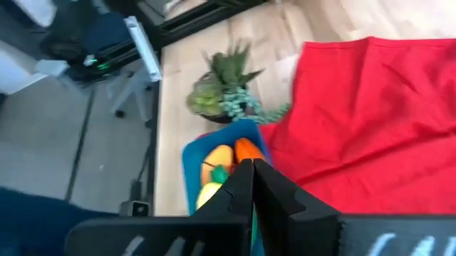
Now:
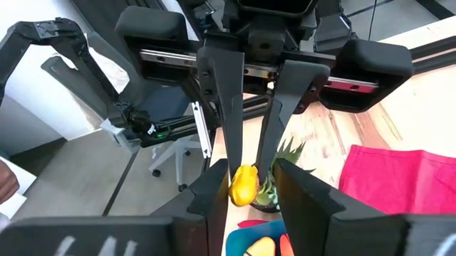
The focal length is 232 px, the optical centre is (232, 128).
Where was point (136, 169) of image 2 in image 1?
[97, 114]
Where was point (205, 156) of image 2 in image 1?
[155, 80]
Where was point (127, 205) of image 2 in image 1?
[98, 150]
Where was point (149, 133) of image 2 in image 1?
[86, 64]
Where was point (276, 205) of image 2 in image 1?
[229, 112]
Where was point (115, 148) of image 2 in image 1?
[65, 94]
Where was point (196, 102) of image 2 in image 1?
[132, 17]
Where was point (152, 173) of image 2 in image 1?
[115, 115]
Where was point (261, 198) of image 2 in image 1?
[211, 108]
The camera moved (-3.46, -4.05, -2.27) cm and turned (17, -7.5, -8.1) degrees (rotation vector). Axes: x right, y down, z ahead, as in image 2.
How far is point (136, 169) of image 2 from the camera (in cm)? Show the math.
Same point in image 1: (97, 114)
Lens distortion: small
Corrected for the turn = (97, 114) rotated by (-17, 7.5, 8.1) degrees = (132, 166)
Shift in x = 132 - 136 = -4 px, too small to triangulate
Depth by eye: about 215.8 cm
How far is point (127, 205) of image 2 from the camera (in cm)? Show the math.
Same point in image 1: (98, 150)
Lens distortion: small
Corrected for the turn = (98, 150) rotated by (-17, 7.5, 8.1) degrees = (123, 202)
Shift in x = 123 - 127 = -4 px, too small to triangulate
Depth by eye: about 186.0 cm
